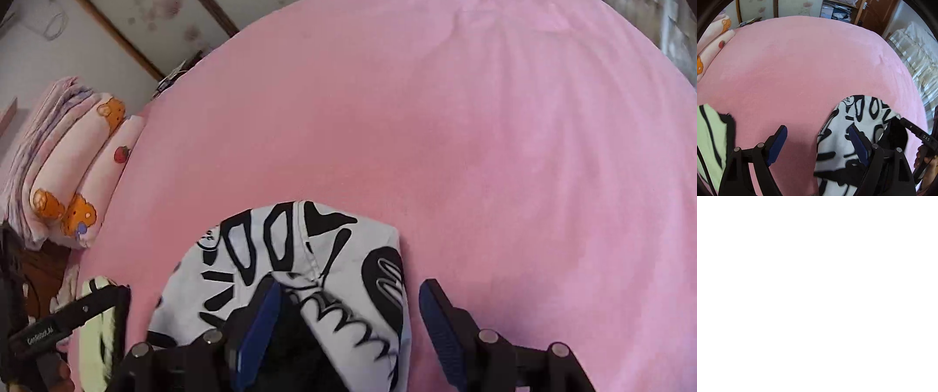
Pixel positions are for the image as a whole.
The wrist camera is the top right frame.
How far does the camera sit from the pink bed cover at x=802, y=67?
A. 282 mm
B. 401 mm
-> A.
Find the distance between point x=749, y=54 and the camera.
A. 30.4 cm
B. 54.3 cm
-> A.
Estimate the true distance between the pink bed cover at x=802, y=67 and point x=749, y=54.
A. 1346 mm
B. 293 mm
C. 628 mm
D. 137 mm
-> B.
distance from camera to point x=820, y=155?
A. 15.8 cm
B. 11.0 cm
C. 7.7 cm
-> A.
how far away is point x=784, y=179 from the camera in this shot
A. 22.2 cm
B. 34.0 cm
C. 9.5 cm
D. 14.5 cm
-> D.
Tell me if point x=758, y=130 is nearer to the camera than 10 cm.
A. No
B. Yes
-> A.
